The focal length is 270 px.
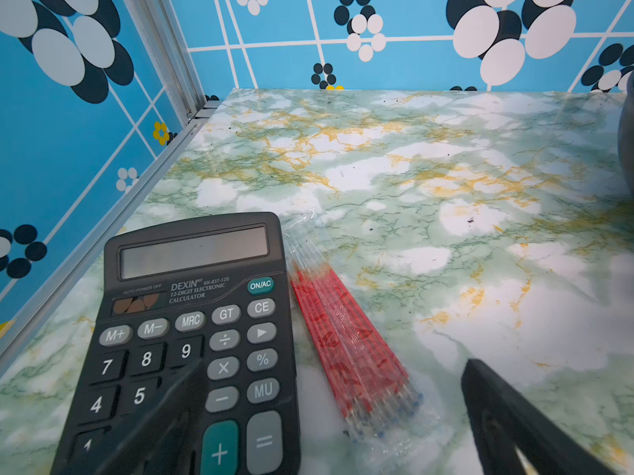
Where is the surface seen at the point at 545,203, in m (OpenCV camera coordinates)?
(0.208, -0.029, 0.231)

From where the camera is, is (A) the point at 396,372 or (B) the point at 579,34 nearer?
(A) the point at 396,372

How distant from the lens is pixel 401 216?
0.772 ft

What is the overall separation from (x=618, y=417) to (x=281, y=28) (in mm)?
481

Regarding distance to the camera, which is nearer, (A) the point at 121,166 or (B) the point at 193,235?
(B) the point at 193,235

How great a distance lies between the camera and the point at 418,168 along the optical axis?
27.5 cm

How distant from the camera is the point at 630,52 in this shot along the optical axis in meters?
0.320

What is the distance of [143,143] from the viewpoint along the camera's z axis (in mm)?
368

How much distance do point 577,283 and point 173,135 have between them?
0.504 metres

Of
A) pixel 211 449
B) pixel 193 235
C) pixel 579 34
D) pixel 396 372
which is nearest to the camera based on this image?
pixel 211 449

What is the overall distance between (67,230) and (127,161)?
0.106 m

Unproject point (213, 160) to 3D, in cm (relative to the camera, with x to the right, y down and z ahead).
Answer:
(-11.9, -8.4, 31.1)

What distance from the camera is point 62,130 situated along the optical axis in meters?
0.279

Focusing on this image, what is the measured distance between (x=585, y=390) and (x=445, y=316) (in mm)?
78

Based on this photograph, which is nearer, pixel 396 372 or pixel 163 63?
pixel 396 372

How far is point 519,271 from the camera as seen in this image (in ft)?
0.637

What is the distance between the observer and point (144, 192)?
338 millimetres

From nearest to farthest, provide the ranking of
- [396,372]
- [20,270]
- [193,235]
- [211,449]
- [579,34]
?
[211,449]
[396,372]
[193,235]
[20,270]
[579,34]

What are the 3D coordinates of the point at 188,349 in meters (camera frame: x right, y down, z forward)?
(-0.070, 0.058, 0.154)

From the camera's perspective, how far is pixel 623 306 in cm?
17.2

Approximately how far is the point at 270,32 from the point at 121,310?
37.9cm

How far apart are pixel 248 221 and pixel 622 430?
0.238m

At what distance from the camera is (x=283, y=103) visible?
39.2 centimetres
